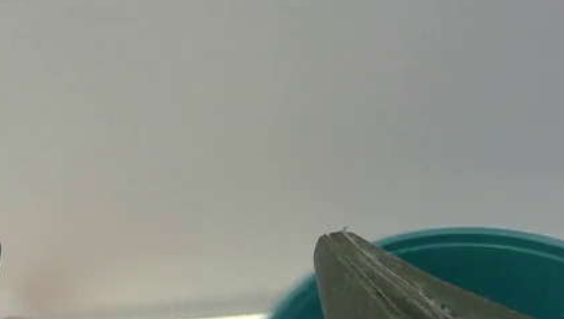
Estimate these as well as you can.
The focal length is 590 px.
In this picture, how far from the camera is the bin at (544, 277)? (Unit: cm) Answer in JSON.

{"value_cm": 38.5}

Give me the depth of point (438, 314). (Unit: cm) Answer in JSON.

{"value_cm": 9.5}

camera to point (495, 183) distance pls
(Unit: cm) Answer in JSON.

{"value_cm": 60.3}

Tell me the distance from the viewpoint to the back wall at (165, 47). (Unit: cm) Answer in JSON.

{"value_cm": 50.7}

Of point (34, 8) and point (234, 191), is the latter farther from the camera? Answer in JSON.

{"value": true}

